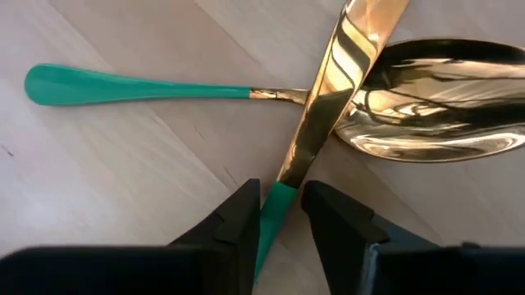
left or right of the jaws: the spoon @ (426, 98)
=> Right.
